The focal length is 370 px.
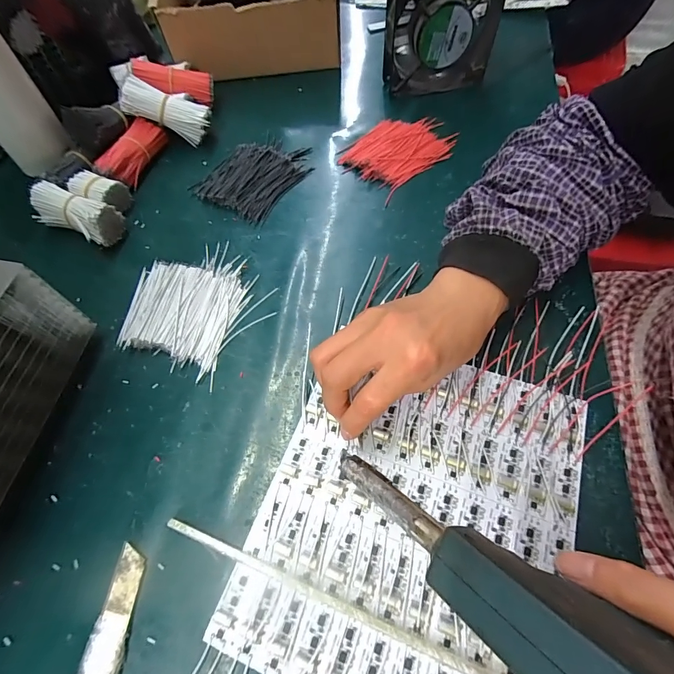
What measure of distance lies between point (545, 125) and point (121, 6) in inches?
20.15

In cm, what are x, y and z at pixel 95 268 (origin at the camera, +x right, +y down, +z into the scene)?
(-23.9, -6.8, 36.8)

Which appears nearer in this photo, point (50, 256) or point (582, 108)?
point (582, 108)

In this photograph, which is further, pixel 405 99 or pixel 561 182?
pixel 405 99

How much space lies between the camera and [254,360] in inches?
12.27

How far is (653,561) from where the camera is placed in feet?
0.939

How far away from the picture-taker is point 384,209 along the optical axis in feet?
1.256

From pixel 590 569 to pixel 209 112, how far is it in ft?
1.712

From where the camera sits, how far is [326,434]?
0.278m

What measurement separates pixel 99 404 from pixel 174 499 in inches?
4.01

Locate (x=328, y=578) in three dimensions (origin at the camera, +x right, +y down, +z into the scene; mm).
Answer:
(-6, 152, 234)

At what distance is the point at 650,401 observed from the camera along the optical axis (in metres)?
0.310

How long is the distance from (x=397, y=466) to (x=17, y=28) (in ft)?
1.899

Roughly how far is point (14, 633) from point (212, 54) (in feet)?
1.961

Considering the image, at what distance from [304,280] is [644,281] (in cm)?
35.9

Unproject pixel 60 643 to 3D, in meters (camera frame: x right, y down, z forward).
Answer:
(-0.166, 0.185, 0.224)

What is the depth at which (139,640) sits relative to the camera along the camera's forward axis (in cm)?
22.4

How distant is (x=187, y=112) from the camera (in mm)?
418

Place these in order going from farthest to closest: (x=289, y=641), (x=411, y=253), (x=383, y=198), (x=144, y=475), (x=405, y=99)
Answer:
(x=405, y=99)
(x=383, y=198)
(x=411, y=253)
(x=144, y=475)
(x=289, y=641)

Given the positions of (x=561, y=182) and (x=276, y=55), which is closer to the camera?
(x=561, y=182)

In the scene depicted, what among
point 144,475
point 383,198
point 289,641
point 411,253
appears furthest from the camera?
point 383,198

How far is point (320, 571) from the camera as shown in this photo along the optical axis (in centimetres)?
23.5

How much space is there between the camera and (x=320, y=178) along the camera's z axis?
414mm
